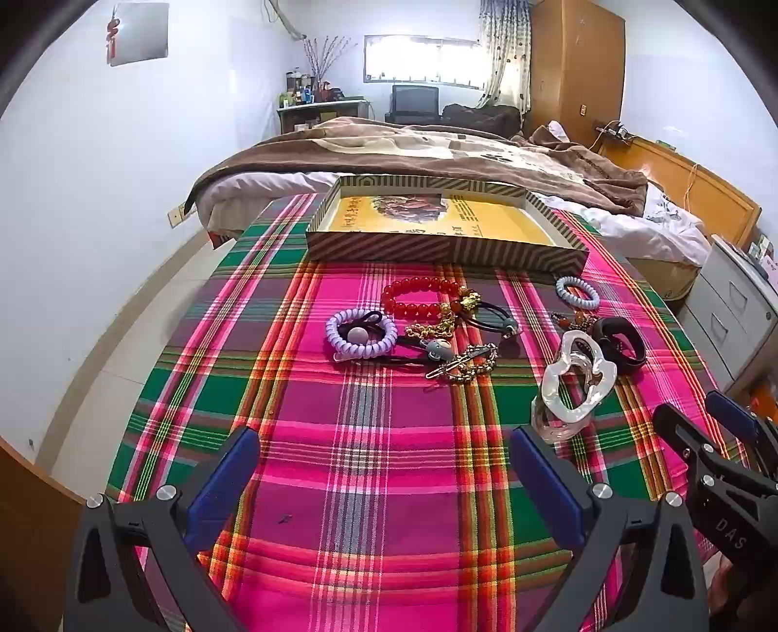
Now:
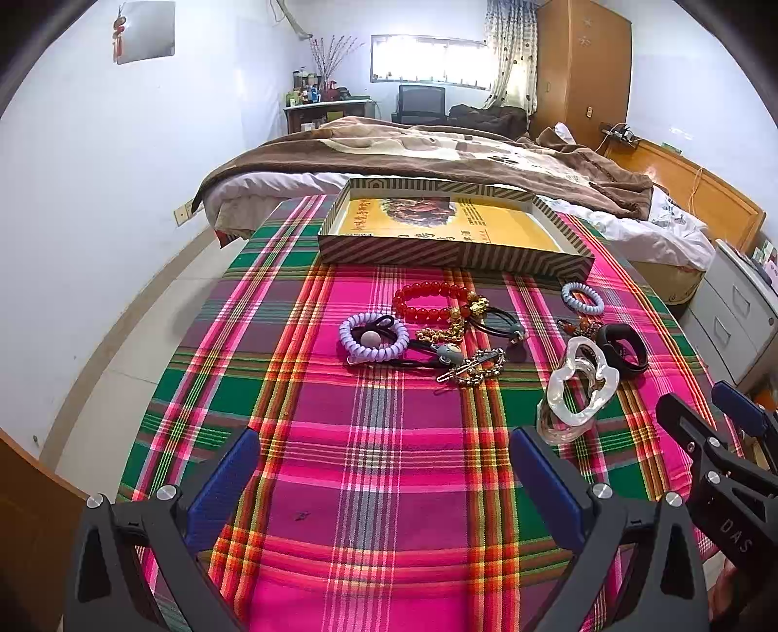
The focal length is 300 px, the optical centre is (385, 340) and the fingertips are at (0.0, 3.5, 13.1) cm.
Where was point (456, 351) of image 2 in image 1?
[446, 347]
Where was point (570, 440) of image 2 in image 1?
[566, 438]
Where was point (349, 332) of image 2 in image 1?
[335, 329]
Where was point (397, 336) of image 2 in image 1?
[385, 332]
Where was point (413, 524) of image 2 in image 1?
[402, 527]
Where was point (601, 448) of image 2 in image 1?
[599, 445]
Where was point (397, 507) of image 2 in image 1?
[385, 510]
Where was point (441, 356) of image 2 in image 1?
[430, 352]
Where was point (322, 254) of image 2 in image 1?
[311, 251]
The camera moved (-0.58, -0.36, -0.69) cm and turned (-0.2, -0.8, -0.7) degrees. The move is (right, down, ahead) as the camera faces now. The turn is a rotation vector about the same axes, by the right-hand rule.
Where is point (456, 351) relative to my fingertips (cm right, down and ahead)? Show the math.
In image 1: (446, 347)
Lens distortion: small
Without the rotation = (446, 347) rotated by (0.2, 0.8, 0.7) degrees = (450, 347)
Disparity in x = 450 - 456 = -6 px, too small to triangulate
Depth ≈ 21.1 cm
Right of the camera = (x - centre x) · depth / focal length = (456 - 385) · 21.1 / 300 = 5.0 cm
Down from the camera = (y - centre y) · depth / focal length = (351 - 340) · 21.1 / 300 = 0.8 cm
Offset = (right, down, depth) - fingertips = (5.0, 0.8, 21.1) - (0.0, 3.5, 13.1) = (5.0, -2.7, 8.0) cm
Would closing now pinch that exact spot? no
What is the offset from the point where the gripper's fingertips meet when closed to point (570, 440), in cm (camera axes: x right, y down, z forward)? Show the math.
In image 1: (566, 438)
Lens distortion: too large to triangulate
Depth ≈ 15.9 cm
Right of the camera ≈ 11.9 cm
Down from the camera ≈ 6.5 cm
Offset = (right, down, depth) - fingertips = (11.9, 6.5, 15.9) - (0.0, 3.5, 13.1) = (11.9, 3.0, 2.8) cm
Would closing now pinch that exact spot? no
